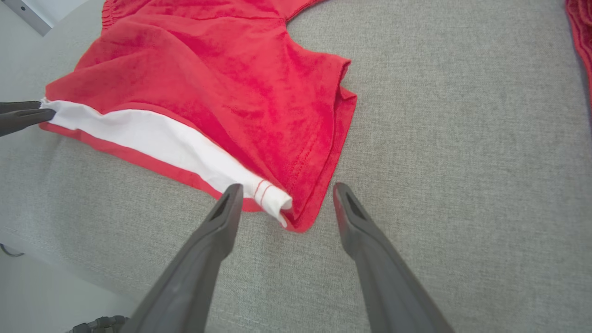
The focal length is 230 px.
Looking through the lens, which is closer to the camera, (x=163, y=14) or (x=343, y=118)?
(x=343, y=118)

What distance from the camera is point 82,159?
20.1 cm

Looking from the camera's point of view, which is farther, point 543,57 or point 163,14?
point 163,14

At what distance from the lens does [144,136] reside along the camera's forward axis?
0.177 m

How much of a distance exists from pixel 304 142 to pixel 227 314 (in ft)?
0.374

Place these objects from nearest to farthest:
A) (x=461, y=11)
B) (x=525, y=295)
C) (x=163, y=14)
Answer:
(x=525, y=295) → (x=461, y=11) → (x=163, y=14)

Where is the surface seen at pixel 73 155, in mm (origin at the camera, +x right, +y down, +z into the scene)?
(-210, -10, 206)

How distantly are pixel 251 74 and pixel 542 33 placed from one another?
0.208m

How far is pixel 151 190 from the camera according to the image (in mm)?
171

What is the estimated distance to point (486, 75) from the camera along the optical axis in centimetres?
14.1

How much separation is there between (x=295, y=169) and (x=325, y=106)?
0.046 meters

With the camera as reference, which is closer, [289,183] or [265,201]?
[265,201]

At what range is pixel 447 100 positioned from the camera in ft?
0.460

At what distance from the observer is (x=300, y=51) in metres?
0.165

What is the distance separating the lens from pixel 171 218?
0.162 m

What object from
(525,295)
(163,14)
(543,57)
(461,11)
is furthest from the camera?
(163,14)

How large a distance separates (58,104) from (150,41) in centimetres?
10.9

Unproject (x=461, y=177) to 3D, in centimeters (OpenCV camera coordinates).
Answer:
(9.2, 0.6, 12.4)

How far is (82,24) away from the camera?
326 millimetres

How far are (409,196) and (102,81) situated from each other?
26.3cm

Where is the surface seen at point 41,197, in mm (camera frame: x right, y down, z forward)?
(-242, 30, 204)

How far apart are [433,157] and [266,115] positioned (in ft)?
0.357

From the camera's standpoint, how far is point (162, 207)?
165 mm
